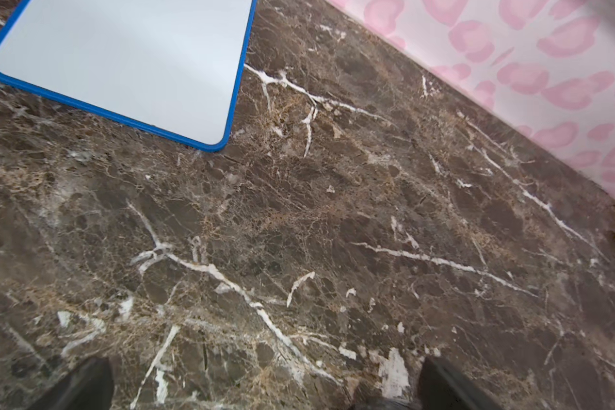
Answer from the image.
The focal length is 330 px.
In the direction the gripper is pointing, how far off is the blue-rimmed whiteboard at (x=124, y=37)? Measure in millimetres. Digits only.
294
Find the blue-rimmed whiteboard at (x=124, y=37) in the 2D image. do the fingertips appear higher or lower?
lower
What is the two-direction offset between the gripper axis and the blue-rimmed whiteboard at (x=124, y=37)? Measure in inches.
left 5.5; up 2.7
